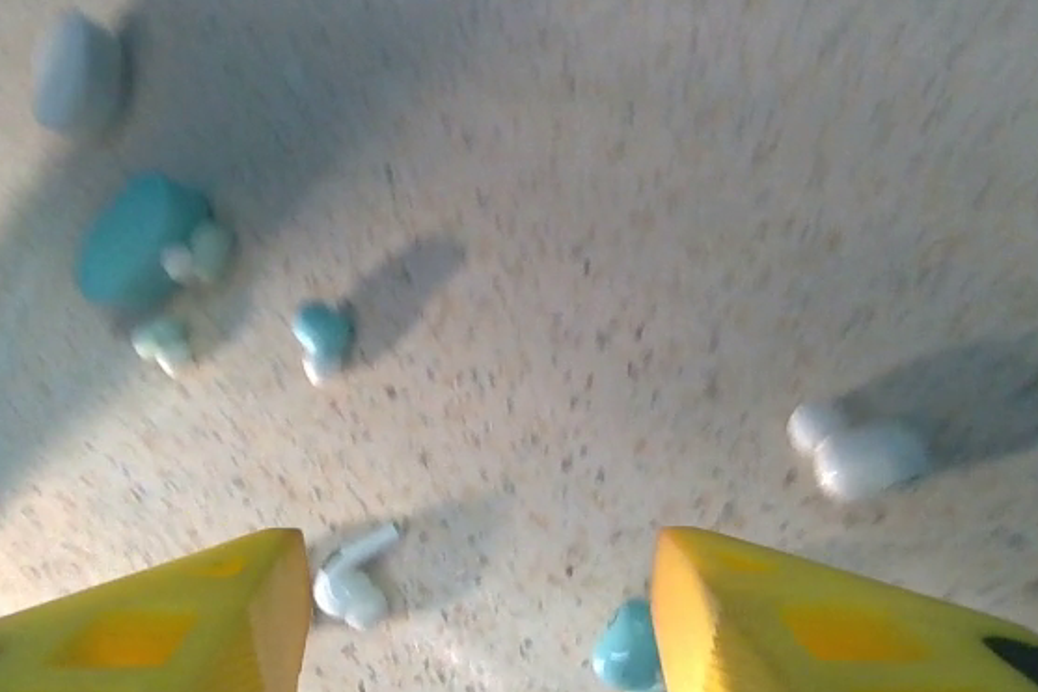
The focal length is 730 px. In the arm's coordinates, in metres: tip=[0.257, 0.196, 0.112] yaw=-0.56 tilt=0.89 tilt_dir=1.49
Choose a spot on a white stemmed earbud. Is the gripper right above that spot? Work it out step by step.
White stemmed earbud: pixel (347, 595)
Spot straight below the gripper: (682, 542)
Error right in the image: about -0.096 m
Error up in the image: about -0.016 m
Image right, in the arm's axes = (cos(yaw), sin(yaw)) = (cos(-0.56), sin(-0.56)) = (0.847, -0.531)
Image up, in the arm's axes = (-sin(yaw), cos(yaw)) = (0.531, 0.847)
Move = error right * image right + error up * image up = -0.096 * (0.847, -0.531) + (-0.016) * (0.531, 0.847) = (-0.090, 0.037) m
New position = tip + move = (0.257, 0.196) + (-0.090, 0.037) = (0.167, 0.233) m
Distance to move = sqrt((-0.090)^2 + 0.037^2) = 0.097 m
Lined up (within 0.02 m)? 0.097 >= 0.02, so no
